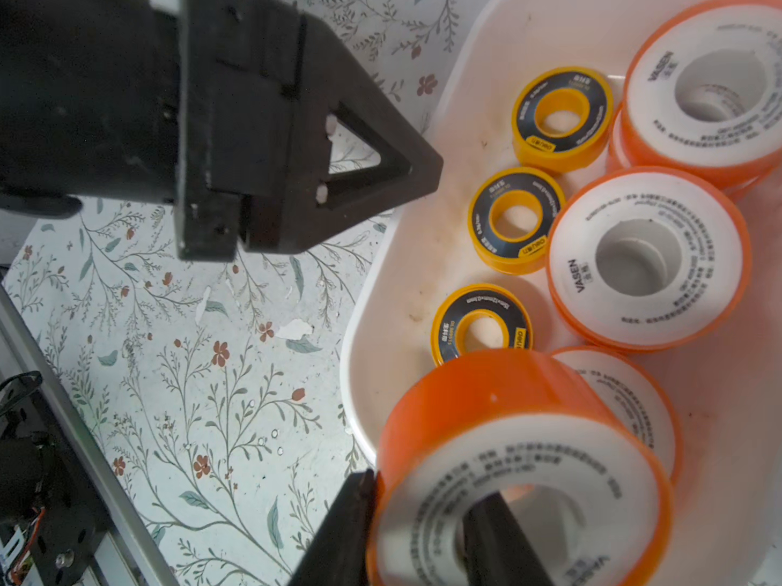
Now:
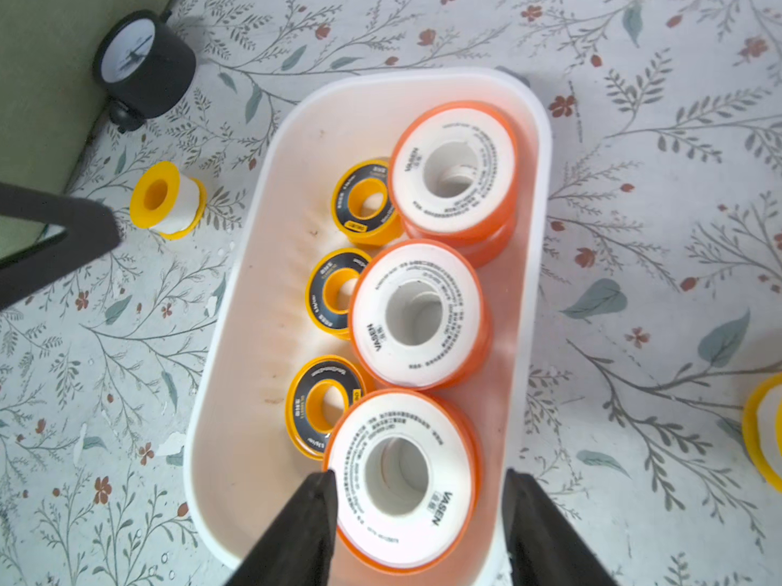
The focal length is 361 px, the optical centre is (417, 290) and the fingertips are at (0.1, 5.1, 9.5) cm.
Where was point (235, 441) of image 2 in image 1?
[382, 350]
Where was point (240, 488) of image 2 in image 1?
[382, 397]
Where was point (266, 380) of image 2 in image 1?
[414, 295]
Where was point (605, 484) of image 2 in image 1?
out of view
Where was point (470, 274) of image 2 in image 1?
[732, 223]
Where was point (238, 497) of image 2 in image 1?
[380, 406]
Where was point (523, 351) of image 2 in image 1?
out of view
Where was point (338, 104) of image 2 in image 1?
out of view
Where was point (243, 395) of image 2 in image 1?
[395, 306]
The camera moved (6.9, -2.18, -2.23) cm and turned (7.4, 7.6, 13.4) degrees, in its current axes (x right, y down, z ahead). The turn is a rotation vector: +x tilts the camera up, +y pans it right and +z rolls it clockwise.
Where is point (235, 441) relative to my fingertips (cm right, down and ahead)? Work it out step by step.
Same point in image 1: (382, 350)
Lens distortion: small
With the camera's turn undone = (382, 350) rotated by (-7.4, -7.6, -13.4) degrees = (353, 413)
Disparity in x = 353 - 235 = 118 px
Pixels from centre = 353 - 417 = -64 px
Depth = (focal length · move right - pixels from centre · move ahead) / disparity = (361 · 6.9 - (-64) · (-2.23)) / 118 = (2490.9 - 142.72) / 118 = 2348.18 / 118 = 19.9 cm
Right of the camera ≈ -10.1 cm
Down from the camera ≈ 7.8 cm
From the fingertips = (right, down, depth) - fingertips = (-10.1, 7.8, 19.9) - (0.1, 5.1, 9.5) = (-10.2, 2.7, 10.4) cm
Between the fingers? no
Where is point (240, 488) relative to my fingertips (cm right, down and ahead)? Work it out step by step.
Same point in image 1: (382, 397)
Lens distortion: small
With the camera's turn undone = (382, 397) rotated by (-7.4, -7.6, -13.4) degrees = (364, 464)
Disparity in x = 364 - 240 = 124 px
Pixels from centre = 364 - 417 = -53 px
Depth = (focal length · move right - pixels from centre · move ahead) / disparity = (361 · 6.9 - (-53) · (-2.23)) / 124 = (2490.9 - 118.19) / 124 = 2372.71 / 124 = 19.1 cm
Right of the camera ≈ -9.4 cm
Down from the camera ≈ 9.8 cm
From the fingertips = (right, down, depth) - fingertips = (-9.4, 9.8, 19.1) - (0.1, 5.1, 9.5) = (-9.5, 4.7, 9.6) cm
Between the fingers? no
